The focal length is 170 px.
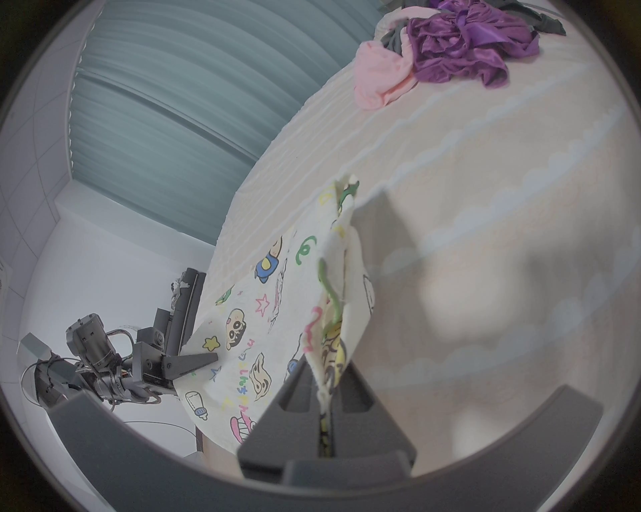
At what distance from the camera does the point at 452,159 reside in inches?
4.23

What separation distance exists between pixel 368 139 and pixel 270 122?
138.2cm

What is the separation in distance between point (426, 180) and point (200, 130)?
1750 millimetres

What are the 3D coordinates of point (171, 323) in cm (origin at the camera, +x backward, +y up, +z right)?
(-162.7, -81.5, -180.6)

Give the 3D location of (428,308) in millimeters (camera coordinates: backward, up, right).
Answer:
(-93, -31, 67)

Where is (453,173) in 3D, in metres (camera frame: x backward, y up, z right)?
(-0.105, 0.064, 0.103)

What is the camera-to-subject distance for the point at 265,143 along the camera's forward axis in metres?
1.277

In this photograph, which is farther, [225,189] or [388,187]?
[225,189]

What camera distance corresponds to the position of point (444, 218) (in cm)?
10.3

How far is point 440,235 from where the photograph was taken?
0.102 metres

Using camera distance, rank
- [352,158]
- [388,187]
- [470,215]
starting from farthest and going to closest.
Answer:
[352,158] → [388,187] → [470,215]

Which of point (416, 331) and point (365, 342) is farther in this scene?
point (365, 342)

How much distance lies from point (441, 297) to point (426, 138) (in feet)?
0.488

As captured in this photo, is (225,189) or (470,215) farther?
(225,189)

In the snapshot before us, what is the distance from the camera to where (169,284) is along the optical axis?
1.911 meters

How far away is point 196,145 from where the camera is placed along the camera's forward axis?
1161mm

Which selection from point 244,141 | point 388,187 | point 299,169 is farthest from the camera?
point 244,141

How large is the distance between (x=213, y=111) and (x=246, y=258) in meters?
1.456

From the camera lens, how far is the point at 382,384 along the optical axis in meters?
0.092

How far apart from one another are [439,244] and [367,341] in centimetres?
8.3

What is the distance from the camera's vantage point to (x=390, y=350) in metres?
0.099

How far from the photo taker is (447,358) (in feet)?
0.241

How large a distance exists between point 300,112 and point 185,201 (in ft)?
5.551
